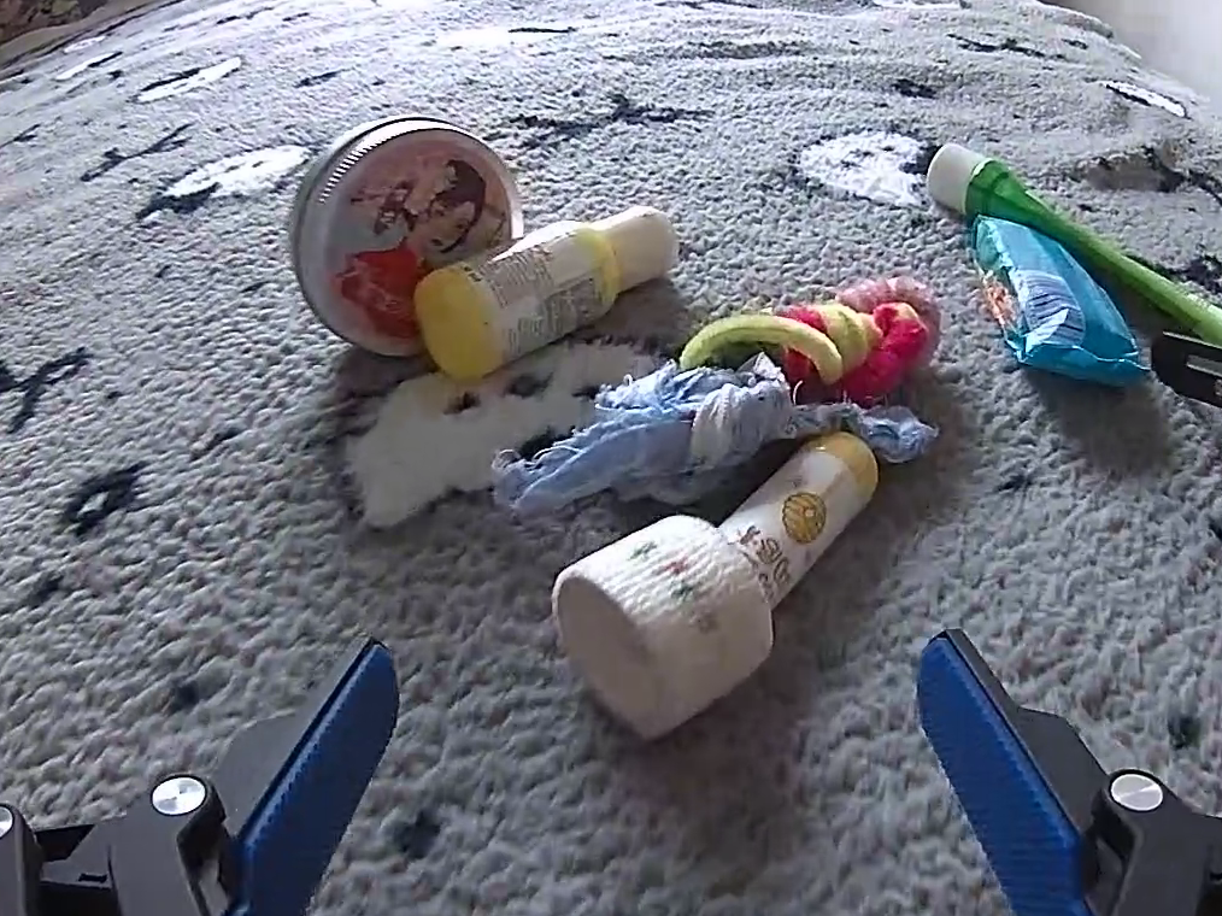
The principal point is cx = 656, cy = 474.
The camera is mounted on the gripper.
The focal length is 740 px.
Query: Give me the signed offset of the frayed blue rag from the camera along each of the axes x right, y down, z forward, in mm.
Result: (8, -1, 157)
